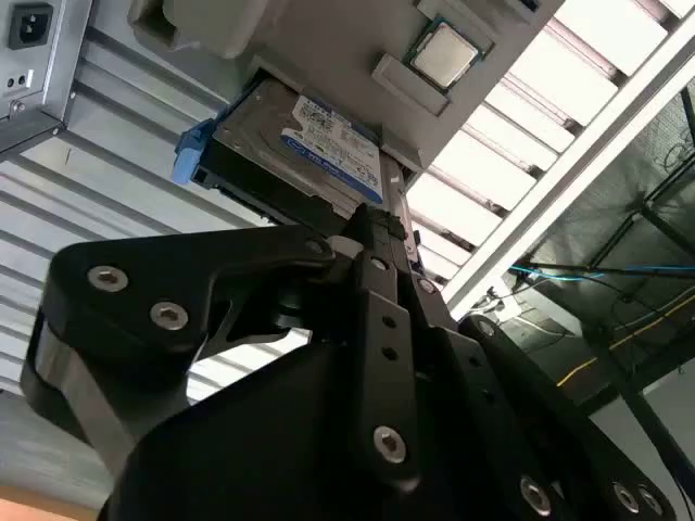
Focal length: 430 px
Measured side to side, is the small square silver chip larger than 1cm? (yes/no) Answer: Yes
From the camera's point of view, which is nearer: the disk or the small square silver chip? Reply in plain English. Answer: The disk and the small square silver chip differ in depth, and the closer of them is the disk.
